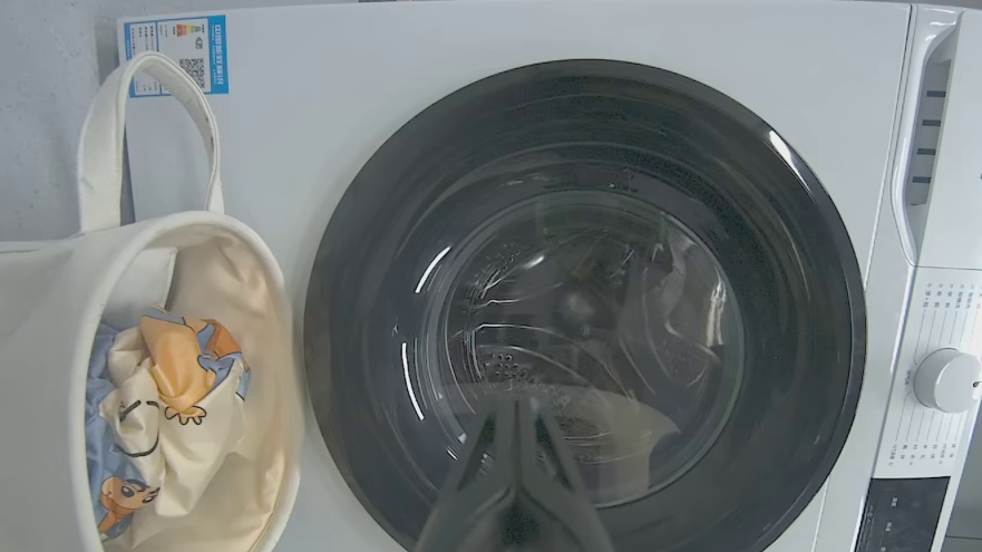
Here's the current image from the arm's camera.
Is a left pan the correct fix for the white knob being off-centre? no
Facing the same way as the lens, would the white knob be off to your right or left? right
